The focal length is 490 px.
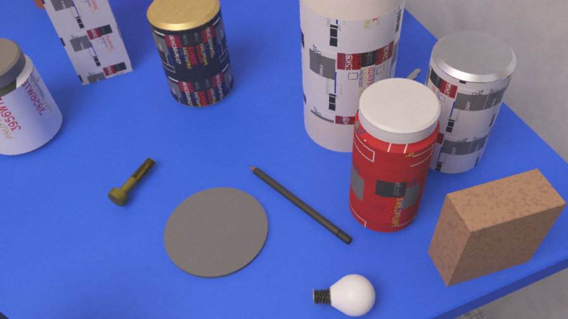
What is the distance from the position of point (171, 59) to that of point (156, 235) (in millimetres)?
181

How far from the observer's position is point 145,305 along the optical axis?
0.401 metres

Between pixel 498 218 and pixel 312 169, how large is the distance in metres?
0.193

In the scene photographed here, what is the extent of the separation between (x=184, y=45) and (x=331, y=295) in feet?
0.915

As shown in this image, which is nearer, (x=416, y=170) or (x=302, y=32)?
(x=416, y=170)

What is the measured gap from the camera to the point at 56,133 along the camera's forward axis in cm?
53.0

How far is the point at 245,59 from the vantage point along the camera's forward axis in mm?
604

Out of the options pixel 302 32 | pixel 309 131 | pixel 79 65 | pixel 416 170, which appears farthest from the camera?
pixel 79 65

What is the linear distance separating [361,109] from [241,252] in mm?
167

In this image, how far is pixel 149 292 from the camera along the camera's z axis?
0.409m

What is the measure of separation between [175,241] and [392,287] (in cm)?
19.1

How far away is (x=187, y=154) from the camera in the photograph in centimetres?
50.7

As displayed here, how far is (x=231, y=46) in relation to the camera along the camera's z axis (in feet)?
2.045

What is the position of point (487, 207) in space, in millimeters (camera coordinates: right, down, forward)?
(143, 34, 343)

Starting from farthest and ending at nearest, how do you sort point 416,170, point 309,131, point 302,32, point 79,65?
point 79,65 > point 309,131 > point 302,32 > point 416,170

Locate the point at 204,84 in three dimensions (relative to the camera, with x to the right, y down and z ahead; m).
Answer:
(-0.086, -0.081, 0.524)

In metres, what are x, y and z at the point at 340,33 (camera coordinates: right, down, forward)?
(0.045, -0.100, 0.389)

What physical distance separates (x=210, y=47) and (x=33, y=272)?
26.7 cm

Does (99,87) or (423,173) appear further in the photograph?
(99,87)

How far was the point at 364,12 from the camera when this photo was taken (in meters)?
0.373

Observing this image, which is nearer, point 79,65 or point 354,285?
point 354,285

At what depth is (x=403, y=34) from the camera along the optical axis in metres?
0.618

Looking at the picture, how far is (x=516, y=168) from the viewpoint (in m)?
0.470
